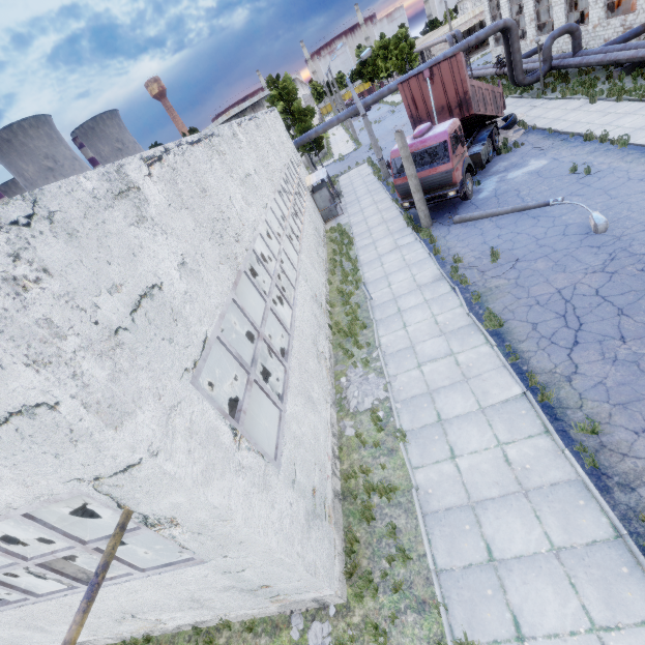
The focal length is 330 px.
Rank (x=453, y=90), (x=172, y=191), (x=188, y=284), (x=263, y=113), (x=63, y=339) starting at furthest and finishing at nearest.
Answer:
(x=263, y=113) > (x=453, y=90) > (x=172, y=191) > (x=188, y=284) > (x=63, y=339)

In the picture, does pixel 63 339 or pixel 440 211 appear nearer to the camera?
pixel 63 339

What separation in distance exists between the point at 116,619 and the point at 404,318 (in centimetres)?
1085

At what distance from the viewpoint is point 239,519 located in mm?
4545

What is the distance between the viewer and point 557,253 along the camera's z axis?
427 inches

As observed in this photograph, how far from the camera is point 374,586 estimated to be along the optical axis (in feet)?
20.3

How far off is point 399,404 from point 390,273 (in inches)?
280

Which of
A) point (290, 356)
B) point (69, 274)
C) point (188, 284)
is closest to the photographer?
point (69, 274)

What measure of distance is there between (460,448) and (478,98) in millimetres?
17114

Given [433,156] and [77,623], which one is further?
[433,156]

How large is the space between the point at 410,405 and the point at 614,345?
4.87 m

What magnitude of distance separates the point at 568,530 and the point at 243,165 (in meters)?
12.4

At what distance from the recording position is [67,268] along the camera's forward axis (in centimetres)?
358

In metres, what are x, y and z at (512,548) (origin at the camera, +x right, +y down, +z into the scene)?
(3.33, 3.94, 5.84)

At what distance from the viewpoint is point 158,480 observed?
3.90 metres

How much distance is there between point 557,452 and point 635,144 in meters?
14.2

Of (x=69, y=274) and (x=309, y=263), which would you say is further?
(x=309, y=263)

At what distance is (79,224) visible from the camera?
13.0 ft

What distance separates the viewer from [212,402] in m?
5.02

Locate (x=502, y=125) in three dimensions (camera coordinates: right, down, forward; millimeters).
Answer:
(11332, -12391, 20867)

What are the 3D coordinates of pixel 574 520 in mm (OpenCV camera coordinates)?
(4330, 3400, 5756)

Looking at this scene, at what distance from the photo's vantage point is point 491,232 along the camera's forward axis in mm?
13527

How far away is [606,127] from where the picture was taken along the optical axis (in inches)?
615
